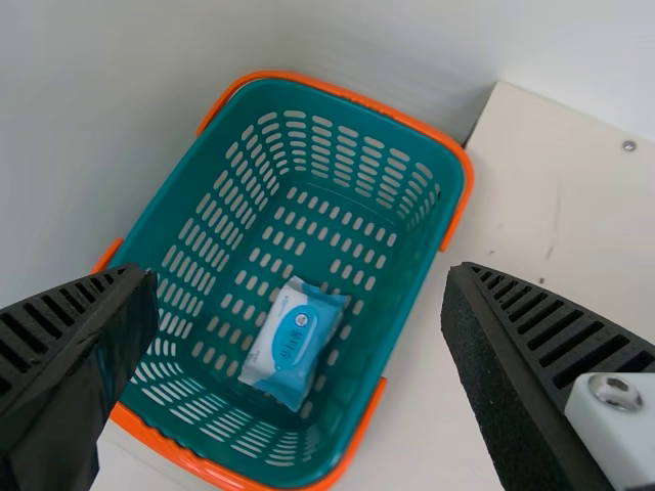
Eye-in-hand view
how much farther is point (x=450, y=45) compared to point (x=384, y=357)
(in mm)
160
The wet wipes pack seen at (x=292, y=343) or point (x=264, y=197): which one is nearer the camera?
wet wipes pack seen at (x=292, y=343)
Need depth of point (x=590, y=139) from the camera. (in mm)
470
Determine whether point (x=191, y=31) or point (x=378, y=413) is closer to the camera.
point (x=378, y=413)
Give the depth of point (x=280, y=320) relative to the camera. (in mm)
489
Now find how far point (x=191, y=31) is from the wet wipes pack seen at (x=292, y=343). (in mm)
407
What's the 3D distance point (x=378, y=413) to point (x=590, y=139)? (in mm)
399
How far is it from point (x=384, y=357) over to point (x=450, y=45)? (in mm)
385
